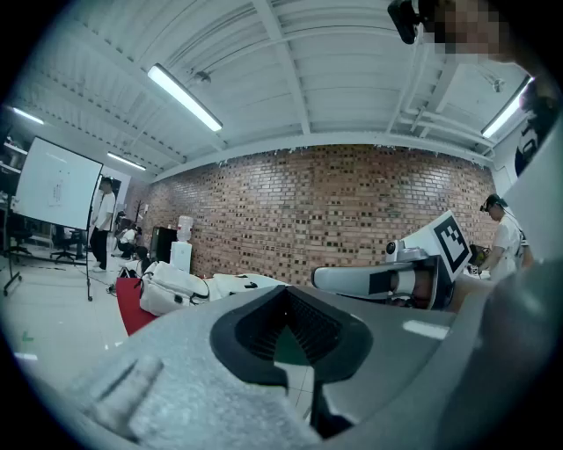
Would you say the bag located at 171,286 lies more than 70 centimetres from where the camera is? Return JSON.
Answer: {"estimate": false}
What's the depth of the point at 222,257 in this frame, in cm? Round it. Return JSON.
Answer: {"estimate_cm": 185}
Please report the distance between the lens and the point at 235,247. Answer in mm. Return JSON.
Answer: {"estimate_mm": 1801}
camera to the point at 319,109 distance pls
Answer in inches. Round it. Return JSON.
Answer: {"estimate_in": 57}
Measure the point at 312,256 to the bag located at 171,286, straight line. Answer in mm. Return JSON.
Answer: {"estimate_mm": 1319}
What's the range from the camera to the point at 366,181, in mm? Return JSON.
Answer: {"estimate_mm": 1397}
